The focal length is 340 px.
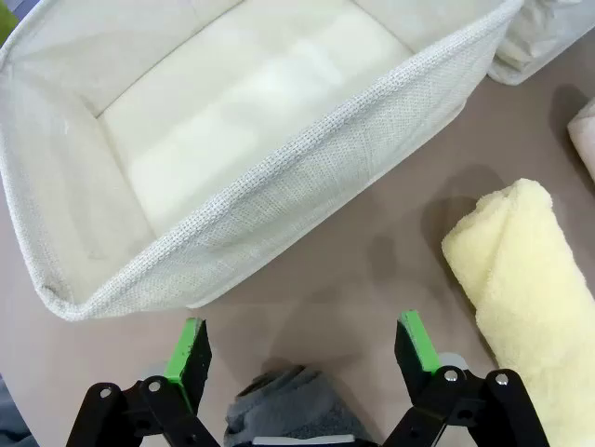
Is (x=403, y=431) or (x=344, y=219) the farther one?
(x=344, y=219)

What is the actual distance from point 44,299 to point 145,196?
0.153m

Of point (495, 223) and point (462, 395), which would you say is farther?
point (495, 223)

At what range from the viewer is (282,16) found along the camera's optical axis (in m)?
0.262

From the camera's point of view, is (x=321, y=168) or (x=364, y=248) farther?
(x=364, y=248)

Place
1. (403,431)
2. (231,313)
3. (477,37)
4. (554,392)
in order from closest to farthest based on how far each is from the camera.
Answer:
1. (403,431)
2. (477,37)
3. (554,392)
4. (231,313)

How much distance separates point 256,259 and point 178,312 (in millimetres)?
92

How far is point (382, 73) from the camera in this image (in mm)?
246

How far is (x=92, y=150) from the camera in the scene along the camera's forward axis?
0.774ft

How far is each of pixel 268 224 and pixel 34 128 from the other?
0.582 feet

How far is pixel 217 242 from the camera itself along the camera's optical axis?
135 mm

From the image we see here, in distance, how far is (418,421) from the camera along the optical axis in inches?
2.99

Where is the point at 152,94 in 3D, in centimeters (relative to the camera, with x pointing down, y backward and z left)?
(-12.2, -27.2, 13.2)

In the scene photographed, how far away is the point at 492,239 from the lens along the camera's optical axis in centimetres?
17.1

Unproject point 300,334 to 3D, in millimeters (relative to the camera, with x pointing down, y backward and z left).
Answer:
(77, -237, -3)

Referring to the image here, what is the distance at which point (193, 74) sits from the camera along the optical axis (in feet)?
0.879

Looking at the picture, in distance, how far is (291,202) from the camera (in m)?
0.148

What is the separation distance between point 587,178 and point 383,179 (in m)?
0.197

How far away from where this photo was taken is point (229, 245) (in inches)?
5.84

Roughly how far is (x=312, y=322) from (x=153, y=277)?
0.139 meters

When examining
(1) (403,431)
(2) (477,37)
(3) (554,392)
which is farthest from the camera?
(3) (554,392)

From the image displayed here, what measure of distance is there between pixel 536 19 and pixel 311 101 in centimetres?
18.4

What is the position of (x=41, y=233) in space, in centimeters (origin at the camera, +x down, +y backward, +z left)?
(0.2, -13.8, 13.0)
